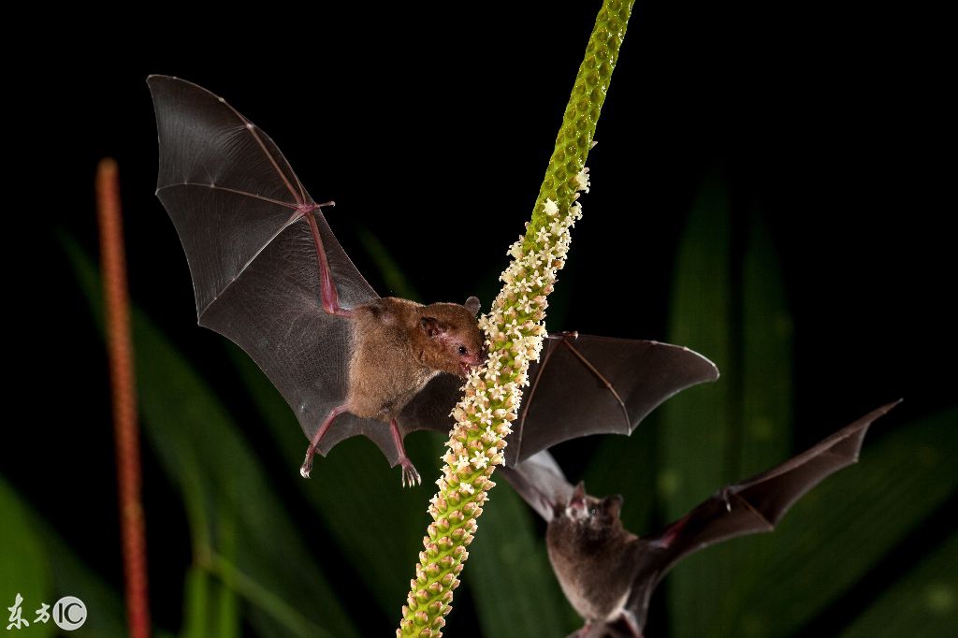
> Kindly provide the distance between the white flower cluster located at (507, 353) and the bat located at (343, 313).
Options: 0.220 metres | 0.333 metres | 0.504 metres | 0.145 metres
0.145 metres
> How long is the white flower cluster, as best you can tell?
Options: 0.077 metres | 0.130 metres | 0.046 metres
0.130 metres
> depth from camera for the white flower cluster
Options: 2.572 metres | 1.176 metres | 0.537 metres
0.537 metres
